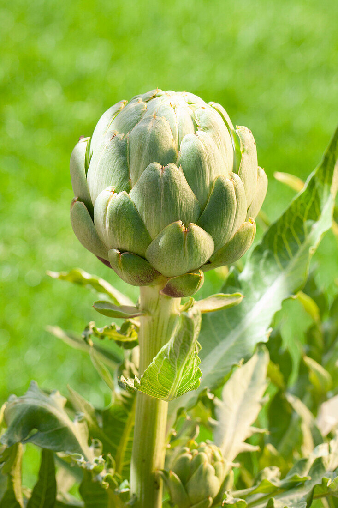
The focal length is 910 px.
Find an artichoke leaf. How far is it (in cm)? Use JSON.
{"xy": [248, 162], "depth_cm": 44.9}
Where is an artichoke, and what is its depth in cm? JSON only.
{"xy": [166, 190], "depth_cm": 42.5}
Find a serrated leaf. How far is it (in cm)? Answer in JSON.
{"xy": [240, 404], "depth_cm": 58.2}
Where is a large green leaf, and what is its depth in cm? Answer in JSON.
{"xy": [267, 278], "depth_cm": 53.6}
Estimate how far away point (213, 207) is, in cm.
43.3
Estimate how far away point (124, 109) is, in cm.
45.5
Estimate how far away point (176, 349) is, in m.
0.42
